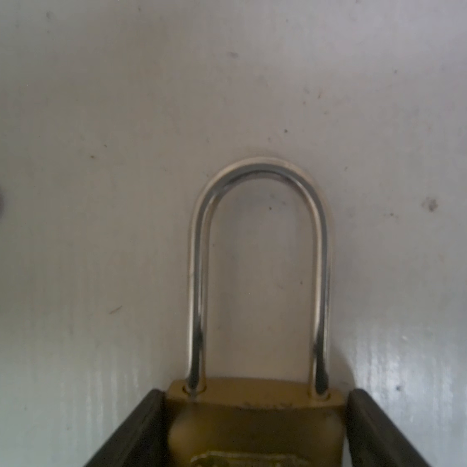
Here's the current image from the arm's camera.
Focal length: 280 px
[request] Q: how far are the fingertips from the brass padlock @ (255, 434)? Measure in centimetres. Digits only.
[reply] 1.3
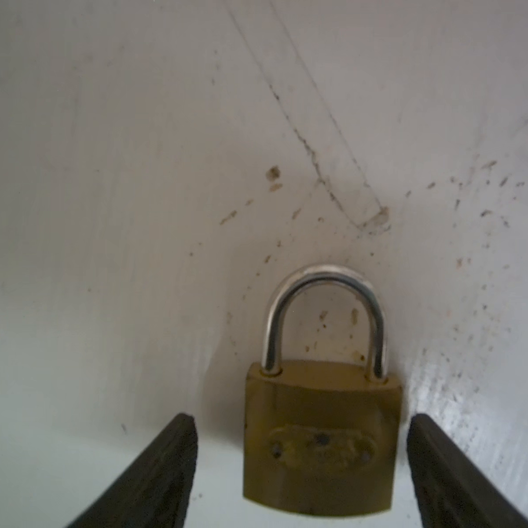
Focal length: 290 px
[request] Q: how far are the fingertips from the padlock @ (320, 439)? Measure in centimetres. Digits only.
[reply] 0.9
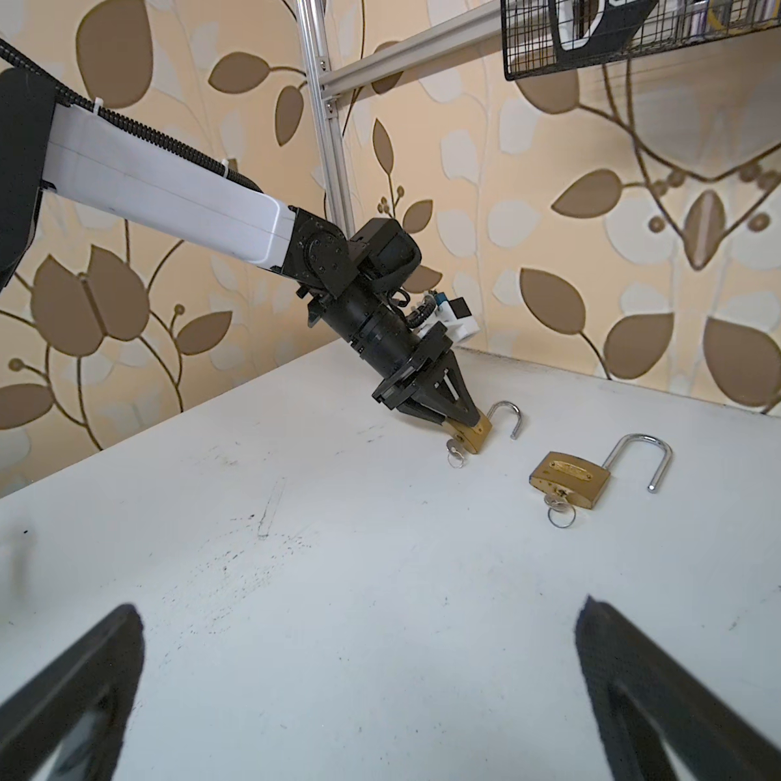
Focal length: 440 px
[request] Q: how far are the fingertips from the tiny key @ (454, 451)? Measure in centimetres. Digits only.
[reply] 40.5
